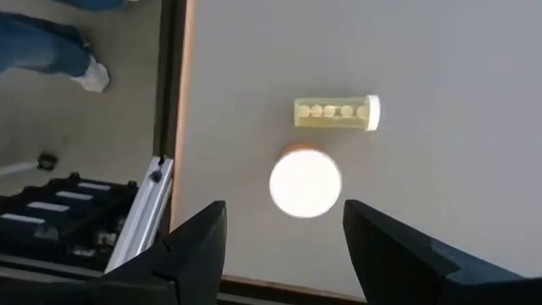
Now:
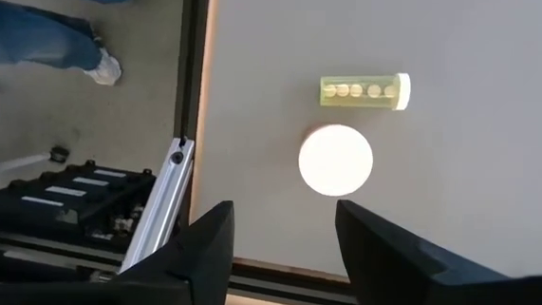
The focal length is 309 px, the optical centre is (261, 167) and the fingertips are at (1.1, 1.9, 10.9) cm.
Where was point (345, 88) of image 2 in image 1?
[318, 109]
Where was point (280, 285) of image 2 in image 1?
[258, 300]
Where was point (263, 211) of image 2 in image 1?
[240, 228]
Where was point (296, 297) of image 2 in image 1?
out of view
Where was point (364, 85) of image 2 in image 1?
[337, 106]
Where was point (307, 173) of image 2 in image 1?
[278, 196]
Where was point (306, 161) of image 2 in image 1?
[277, 183]
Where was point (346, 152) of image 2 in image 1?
[315, 177]
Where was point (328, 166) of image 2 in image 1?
[299, 190]
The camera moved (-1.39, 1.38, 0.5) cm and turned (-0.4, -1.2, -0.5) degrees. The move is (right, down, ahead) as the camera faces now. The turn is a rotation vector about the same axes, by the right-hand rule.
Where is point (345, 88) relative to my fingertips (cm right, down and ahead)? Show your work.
Same point in image 1: (318, 109)
Lens distortion: small
Corrected for the turn = (318, 109) rotated by (0.4, 1.2, 0.5) degrees = (325, 107)
Shift in x = 325 - 345 = -20 px
Pixels from centre = 325 - 261 = 64 px
Depth = (focal length × move right - pixels from centre × move ahead) / shift = (309 × (-1.39) - 64 × 0.5) / (-20) = (-429.51 - 32) / (-20) = -461.51 / (-20) = 23.1 cm
Right of the camera = (x - centre x) × depth / focal length = (345 - 261) × 23.1 / 309 = 6.3 cm
Down from the camera = (y - centre y) × depth / focal length = (88 - 167) × 23.1 / 309 = -5.9 cm
From the fingertips = (right, down, depth) - fingertips = (6.3, -5.9, 23.1) - (1.1, 1.9, 10.9) = (5.2, -7.8, 12.2) cm
Would closing now pinch that exact spot? no
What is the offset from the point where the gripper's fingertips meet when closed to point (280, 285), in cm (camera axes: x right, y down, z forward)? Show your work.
Same point in image 1: (258, 300)
Lens distortion: small
Corrected for the turn = (258, 300) rotated by (0.4, 1.2, 0.5) degrees = (263, 297)
Shift in x = 263 - 280 = -17 px
Pixels from centre = 263 - 261 = 2 px
Depth = (focal length × move right - pixels from centre × move ahead) / shift = (309 × (-1.39) - 2 × 0.5) / (-17) = (-429.51 - 1) / (-17) = -430.51 / (-17) = 25.3 cm
Right of the camera = (x - centre x) × depth / focal length = (280 - 261) × 25.3 / 309 = 1.6 cm
Down from the camera = (y - centre y) × depth / focal length = (285 - 167) × 25.3 / 309 = 9.7 cm
From the fingertips = (right, down, depth) - fingertips = (1.6, 9.7, 25.3) - (1.1, 1.9, 10.9) = (0.5, 7.8, 14.4) cm
Would closing now pinch that exact spot? no
